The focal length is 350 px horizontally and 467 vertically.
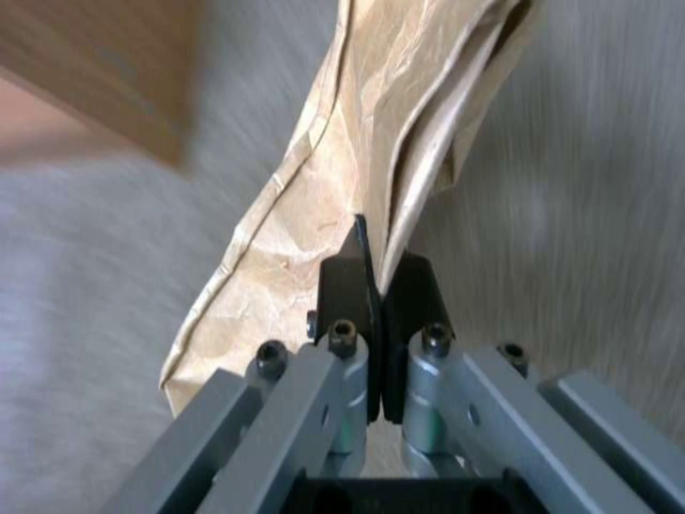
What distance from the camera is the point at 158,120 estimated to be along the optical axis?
0.703ft

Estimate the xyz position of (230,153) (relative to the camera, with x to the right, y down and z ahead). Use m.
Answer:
(-0.078, -0.054, 0.238)

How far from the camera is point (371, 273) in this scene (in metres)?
0.12

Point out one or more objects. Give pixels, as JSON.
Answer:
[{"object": "creased tan paper bag", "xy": [321, 235]}]

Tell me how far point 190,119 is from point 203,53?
0.124 ft

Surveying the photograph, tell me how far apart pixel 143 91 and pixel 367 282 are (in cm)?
17.6

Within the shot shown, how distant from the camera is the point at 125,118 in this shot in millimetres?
199

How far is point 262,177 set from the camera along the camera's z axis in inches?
9.06

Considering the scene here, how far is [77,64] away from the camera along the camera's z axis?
0.577 ft

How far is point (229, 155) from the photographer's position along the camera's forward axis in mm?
237

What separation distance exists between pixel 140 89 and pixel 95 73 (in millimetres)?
25

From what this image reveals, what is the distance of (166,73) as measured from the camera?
21.7cm

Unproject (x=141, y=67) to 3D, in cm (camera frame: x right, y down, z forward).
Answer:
(-12.0, -8.5, 20.4)

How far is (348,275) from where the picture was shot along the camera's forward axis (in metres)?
0.12
